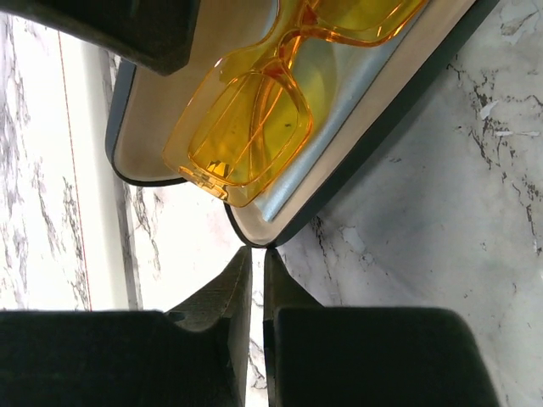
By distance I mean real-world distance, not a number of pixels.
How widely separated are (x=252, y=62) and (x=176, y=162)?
0.052 m

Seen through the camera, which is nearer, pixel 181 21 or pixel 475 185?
pixel 181 21

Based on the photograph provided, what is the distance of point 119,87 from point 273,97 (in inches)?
2.22

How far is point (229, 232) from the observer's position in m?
0.187

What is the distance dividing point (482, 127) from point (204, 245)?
151mm

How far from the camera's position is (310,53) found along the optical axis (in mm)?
128

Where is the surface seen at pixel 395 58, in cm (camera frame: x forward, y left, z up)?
(12.1, -4.5, 5.5)

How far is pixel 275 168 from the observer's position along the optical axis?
14.4cm

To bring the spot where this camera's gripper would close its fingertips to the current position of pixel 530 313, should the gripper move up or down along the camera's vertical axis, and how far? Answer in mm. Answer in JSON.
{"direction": "down", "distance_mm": 17}

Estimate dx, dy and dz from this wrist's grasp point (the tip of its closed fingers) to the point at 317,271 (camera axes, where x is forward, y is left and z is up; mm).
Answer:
(9, -27, -12)

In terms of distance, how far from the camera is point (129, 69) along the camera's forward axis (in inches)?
4.13

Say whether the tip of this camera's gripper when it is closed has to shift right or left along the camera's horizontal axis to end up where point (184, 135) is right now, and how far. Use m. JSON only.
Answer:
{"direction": "left", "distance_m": 0.030}

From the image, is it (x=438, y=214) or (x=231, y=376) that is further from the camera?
(x=438, y=214)

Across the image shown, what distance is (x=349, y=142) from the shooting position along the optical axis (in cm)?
12.7

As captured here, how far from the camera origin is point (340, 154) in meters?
0.129

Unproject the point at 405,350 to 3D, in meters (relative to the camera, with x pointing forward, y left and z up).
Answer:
(0.031, -0.012, -0.013)

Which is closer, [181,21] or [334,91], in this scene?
[181,21]

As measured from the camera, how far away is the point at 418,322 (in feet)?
0.107

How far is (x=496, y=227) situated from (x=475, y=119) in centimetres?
3.9

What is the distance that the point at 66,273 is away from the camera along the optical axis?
0.305m

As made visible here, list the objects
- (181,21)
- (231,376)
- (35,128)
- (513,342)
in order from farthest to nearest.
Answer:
(35,128), (513,342), (181,21), (231,376)

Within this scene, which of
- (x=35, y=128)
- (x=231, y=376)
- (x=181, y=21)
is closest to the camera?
(x=231, y=376)

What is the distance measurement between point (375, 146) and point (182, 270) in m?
0.144

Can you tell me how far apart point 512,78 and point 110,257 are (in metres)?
0.239

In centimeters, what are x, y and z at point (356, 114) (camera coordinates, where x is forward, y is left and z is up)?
(12.9, -3.2, 3.6)

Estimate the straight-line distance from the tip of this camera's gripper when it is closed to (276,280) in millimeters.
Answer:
52

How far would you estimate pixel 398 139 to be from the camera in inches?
5.22
